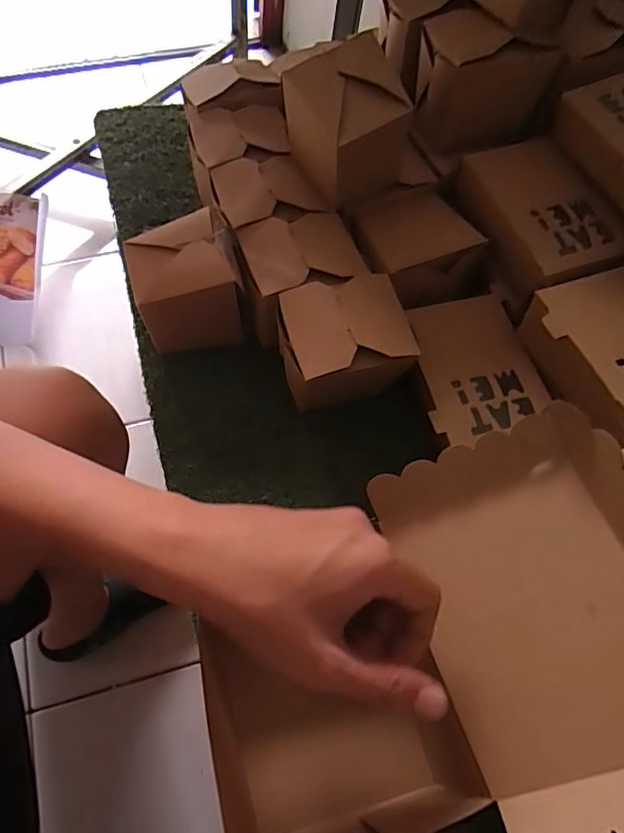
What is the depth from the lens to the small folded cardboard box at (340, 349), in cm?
45.5
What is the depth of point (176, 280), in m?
0.436
